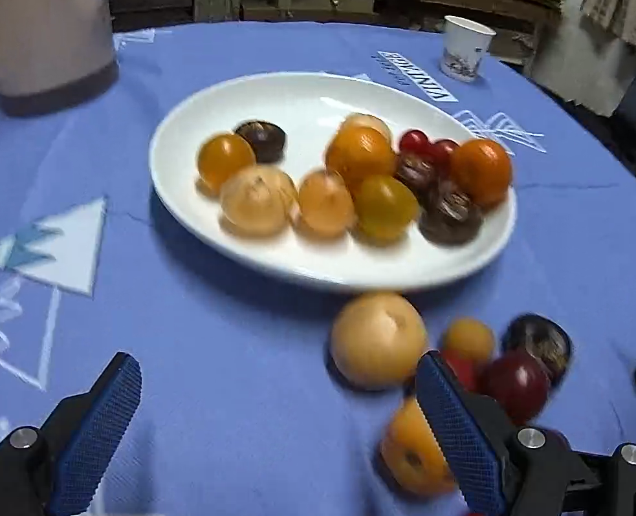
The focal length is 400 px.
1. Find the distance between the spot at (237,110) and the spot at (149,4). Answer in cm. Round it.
approx. 116 cm
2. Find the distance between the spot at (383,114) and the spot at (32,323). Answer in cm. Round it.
approx. 33 cm
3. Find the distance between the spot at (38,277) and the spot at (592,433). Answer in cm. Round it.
approx. 34 cm
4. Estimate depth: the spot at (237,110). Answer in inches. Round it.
approx. 13 in
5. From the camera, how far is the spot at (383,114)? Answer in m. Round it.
approx. 0.35 m
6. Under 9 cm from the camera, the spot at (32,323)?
no
